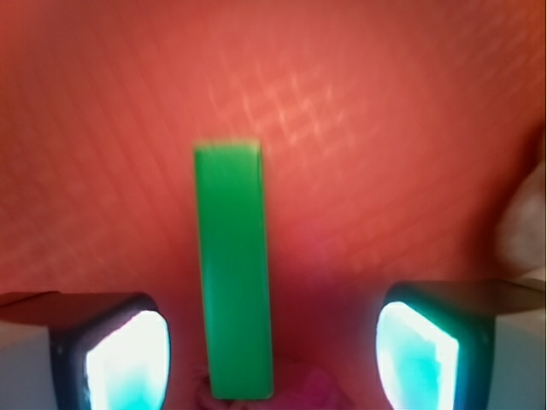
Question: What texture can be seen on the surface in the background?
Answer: A faint woven, grid-like texture

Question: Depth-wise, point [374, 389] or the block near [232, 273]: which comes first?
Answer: The block near [232, 273].

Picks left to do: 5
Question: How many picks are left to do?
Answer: 5 picks

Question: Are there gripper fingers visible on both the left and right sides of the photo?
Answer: Yes, a gripper finger is visible on each side.

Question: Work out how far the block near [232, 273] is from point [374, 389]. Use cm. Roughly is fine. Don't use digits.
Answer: Seven centimetres.

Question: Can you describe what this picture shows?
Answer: A long green block lies on a red textured surface between two gripper fingers with glowing pale tips, with a pinkish object at the bottom edge and a blurry pale object at the right.

